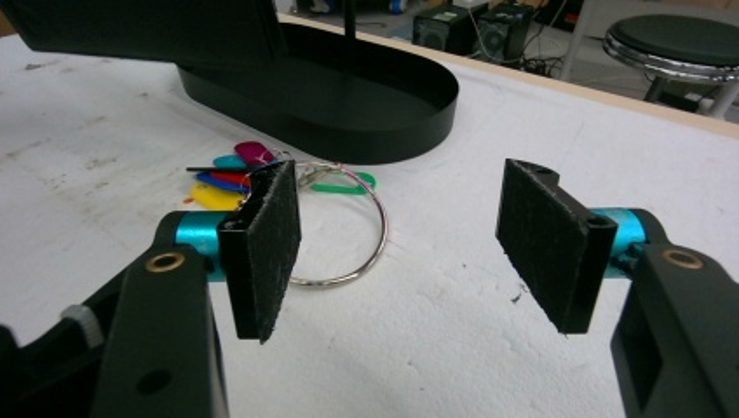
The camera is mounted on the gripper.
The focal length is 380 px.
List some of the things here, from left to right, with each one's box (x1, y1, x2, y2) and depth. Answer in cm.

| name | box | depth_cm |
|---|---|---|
| black oval tray | [180, 23, 458, 164] | 36.3 |
| colorful plastic key tag | [190, 181, 244, 211] | 24.1 |
| colorful plastic key tag | [195, 172, 251, 193] | 24.3 |
| colorful plastic key tag | [213, 155, 247, 169] | 27.8 |
| colorful plastic key tag | [234, 141, 275, 167] | 28.1 |
| silver metal ring | [289, 162, 389, 287] | 26.0 |
| colorful plastic key tag | [310, 172, 376, 195] | 25.8 |
| black speaker | [413, 5, 476, 56] | 146.8 |
| black speaker | [474, 3, 533, 66] | 153.4 |
| black round stool | [603, 14, 739, 118] | 76.6 |

